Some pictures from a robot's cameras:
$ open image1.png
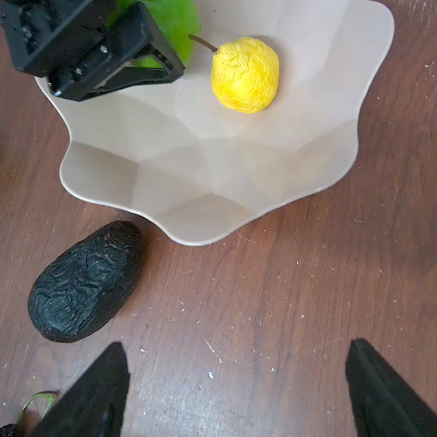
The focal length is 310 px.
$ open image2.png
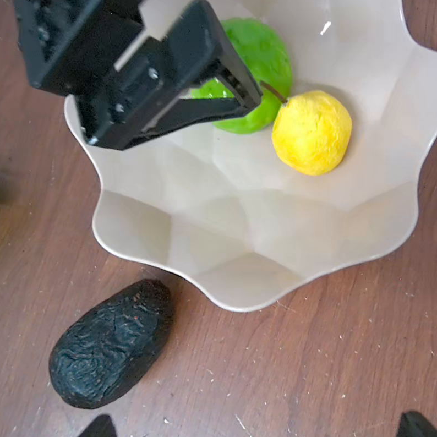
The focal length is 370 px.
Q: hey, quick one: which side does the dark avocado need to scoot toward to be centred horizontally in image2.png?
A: right
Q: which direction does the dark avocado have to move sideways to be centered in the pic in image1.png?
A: right
